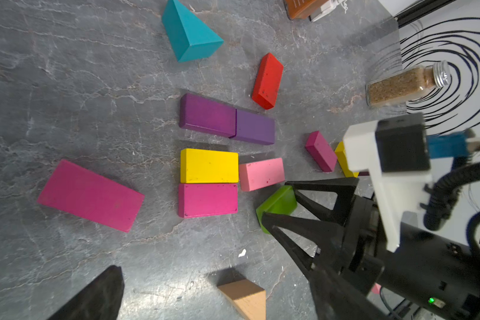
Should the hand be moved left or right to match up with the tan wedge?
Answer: My answer: right.
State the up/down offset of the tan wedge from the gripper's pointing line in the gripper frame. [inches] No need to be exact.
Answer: Move 4 in down.
